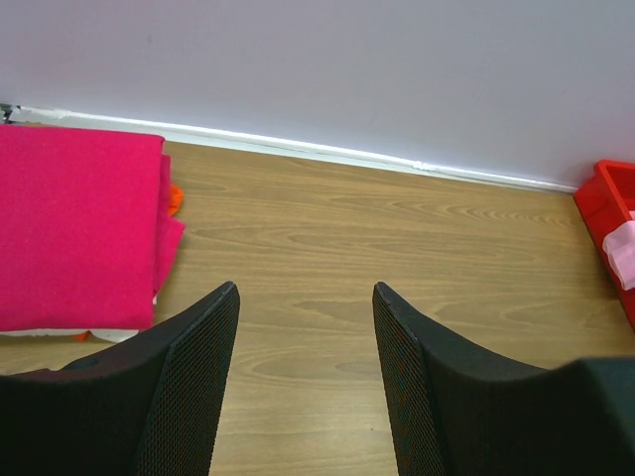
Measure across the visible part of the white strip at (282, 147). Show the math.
Physical size ≈ 87.0 cm
Edges: (11, 112), (554, 183)
Size in pixels = √((554 - 11)² + (183 - 112)²) = 548 px
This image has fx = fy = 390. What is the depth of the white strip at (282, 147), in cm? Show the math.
Depth = focal length · physical size / size in pixels = 390 · 87.0 / 548 = 61.9 cm
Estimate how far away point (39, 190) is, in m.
0.39
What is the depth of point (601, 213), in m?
0.64
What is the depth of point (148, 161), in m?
0.43
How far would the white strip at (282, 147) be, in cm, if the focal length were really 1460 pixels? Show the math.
Depth = focal length · physical size / size in pixels = 1460 · 87.0 / 548 = 231.8 cm
